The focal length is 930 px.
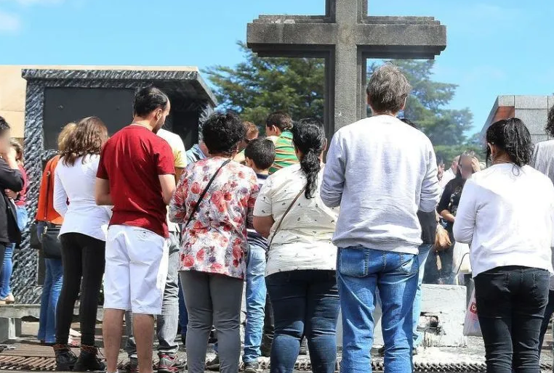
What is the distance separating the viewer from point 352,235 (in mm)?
4990

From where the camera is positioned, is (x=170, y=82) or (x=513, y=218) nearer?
(x=513, y=218)

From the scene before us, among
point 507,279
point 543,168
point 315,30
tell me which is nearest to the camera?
point 507,279

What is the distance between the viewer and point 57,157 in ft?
26.0

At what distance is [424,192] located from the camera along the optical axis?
17.0ft

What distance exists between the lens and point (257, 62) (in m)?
54.4

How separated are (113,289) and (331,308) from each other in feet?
4.92

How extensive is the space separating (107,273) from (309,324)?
145 centimetres

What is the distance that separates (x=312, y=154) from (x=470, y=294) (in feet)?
16.3

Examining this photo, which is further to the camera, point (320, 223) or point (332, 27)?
point (332, 27)

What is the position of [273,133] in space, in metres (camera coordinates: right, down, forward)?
(-0.03, -0.48, 8.37)

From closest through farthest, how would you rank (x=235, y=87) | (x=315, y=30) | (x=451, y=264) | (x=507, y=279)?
(x=507, y=279) < (x=315, y=30) < (x=451, y=264) < (x=235, y=87)

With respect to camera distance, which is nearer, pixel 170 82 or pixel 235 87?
pixel 170 82

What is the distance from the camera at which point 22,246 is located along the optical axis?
12.2m

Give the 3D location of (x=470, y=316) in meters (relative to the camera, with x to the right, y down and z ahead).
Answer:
(1.23, 0.83, 5.94)

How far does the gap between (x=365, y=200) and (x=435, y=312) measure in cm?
442

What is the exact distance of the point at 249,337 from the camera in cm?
747

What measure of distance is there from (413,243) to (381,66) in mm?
1017

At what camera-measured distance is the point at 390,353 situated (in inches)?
196

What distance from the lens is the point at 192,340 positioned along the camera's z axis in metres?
5.76

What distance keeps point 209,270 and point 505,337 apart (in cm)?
178

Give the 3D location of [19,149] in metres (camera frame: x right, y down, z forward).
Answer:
(-2.77, -0.40, 9.95)

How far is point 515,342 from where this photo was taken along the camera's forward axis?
504cm
